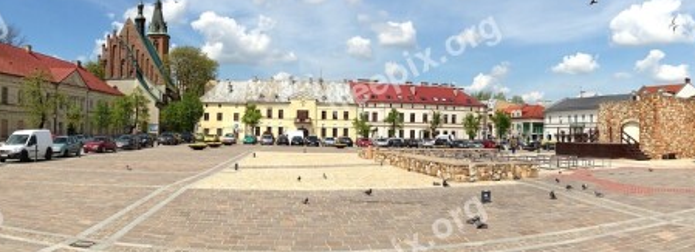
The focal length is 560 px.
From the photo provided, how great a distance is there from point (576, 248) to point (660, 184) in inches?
460

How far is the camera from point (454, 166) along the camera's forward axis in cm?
2092

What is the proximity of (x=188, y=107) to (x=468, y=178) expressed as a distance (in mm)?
70522

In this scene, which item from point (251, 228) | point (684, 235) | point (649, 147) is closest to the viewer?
point (684, 235)

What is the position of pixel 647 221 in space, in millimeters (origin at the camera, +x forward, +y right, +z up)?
(10397, 6068, -1959)

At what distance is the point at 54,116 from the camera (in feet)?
198

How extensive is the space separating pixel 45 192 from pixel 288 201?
23.8 ft

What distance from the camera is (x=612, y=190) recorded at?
52.4ft

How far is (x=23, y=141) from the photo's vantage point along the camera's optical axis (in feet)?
111

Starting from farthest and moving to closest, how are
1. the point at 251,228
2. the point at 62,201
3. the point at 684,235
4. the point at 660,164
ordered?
the point at 660,164, the point at 62,201, the point at 251,228, the point at 684,235

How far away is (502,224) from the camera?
10.6m

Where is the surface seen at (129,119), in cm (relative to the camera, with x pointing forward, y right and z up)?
(7524, -2635, 85)

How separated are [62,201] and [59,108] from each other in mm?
53061

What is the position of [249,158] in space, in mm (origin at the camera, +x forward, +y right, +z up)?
(37111, -5888, -2048)

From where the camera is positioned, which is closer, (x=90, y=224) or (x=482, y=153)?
(x=90, y=224)

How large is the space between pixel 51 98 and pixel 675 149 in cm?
5322

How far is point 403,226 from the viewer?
425 inches

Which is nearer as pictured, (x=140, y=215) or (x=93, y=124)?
(x=140, y=215)

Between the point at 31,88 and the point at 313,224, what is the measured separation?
4822 cm

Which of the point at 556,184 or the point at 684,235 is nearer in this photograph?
the point at 684,235

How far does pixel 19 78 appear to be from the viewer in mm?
61678

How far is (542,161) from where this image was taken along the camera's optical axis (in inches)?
1189

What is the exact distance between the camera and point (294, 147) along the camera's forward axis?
202 ft
